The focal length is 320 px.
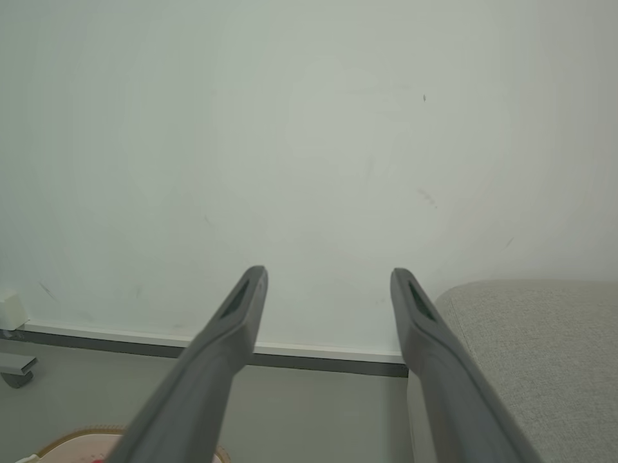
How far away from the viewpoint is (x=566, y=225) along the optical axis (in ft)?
1.708

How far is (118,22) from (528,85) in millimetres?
669

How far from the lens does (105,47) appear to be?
0.573 meters

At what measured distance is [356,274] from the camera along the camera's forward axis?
2.077ft

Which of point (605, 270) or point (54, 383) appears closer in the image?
point (605, 270)

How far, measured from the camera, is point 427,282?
0.609 m

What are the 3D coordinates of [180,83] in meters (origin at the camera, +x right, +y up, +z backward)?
(-0.219, 0.252, -0.571)

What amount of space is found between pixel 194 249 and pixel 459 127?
1.834ft

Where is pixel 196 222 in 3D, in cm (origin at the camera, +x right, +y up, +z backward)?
(-22.8, 1.8, -65.9)

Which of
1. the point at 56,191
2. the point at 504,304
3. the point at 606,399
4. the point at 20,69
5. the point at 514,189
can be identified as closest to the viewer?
the point at 606,399

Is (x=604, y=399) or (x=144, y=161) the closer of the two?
(x=604, y=399)

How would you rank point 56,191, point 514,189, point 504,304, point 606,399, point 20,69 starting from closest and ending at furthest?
1. point 606,399
2. point 504,304
3. point 514,189
4. point 20,69
5. point 56,191

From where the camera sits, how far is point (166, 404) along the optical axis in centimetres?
6.1

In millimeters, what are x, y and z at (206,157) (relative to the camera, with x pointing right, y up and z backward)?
(-189, 135, -608)

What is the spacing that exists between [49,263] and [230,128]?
1.897ft

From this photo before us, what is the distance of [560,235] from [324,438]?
58.2cm

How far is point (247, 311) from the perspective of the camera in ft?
0.287

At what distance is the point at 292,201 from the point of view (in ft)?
1.987

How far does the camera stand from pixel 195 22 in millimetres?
534

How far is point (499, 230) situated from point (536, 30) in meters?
0.311

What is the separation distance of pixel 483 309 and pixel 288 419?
45.6cm

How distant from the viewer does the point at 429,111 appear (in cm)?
50.9

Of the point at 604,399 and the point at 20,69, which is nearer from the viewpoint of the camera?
the point at 604,399
